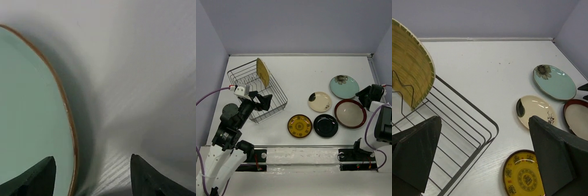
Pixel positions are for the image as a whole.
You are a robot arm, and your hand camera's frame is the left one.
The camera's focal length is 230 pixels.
the pale teal plate near (13, 129) lateral position vs fingertips:
left 8.1 cm
end effector to the pale teal plate near (13, 129) axial:
6.4 cm
